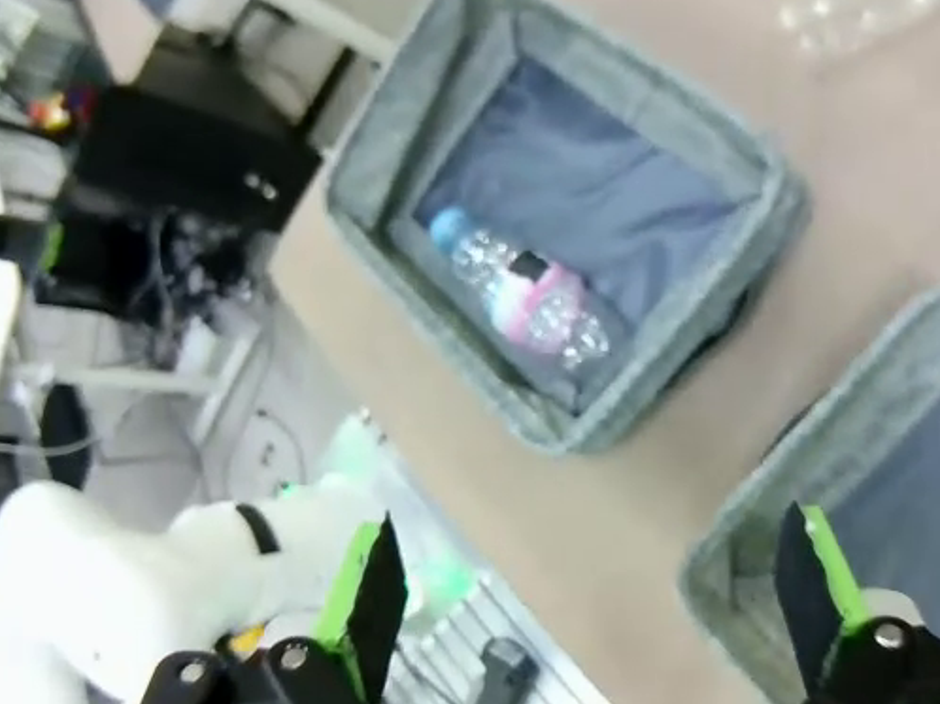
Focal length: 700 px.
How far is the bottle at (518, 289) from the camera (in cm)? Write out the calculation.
Physical size: about 5.3 cm
Edges: (496, 329), (538, 255)
Apparent size = sqrt((538 - 496)^2 + (329 - 255)^2) = 85 px
Depth = focal length * physical size / apparent size = 700 * 5.3 / 85 = 43.6 cm
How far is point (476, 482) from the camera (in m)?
0.505
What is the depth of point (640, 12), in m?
0.464
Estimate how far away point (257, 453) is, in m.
1.970
